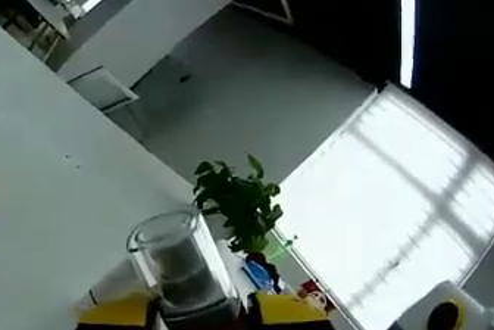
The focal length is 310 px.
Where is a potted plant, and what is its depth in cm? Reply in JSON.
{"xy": [241, 201], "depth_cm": 106.3}
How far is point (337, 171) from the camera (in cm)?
255.6
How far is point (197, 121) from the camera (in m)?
3.354
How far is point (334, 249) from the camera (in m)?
2.293
